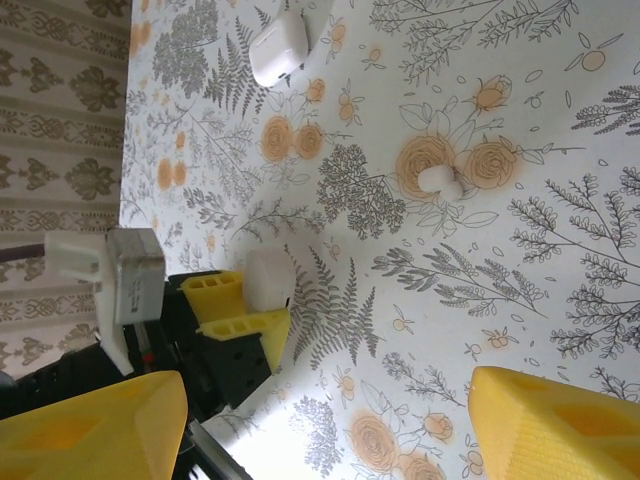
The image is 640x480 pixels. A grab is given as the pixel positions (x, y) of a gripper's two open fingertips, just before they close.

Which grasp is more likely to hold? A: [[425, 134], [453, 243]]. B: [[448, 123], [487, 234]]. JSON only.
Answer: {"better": "A", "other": "slips"}

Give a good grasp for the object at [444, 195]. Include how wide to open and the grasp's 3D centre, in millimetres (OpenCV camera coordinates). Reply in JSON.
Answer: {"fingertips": [[436, 216], [452, 147]], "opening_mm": 42, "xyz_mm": [72, -34, 233]}

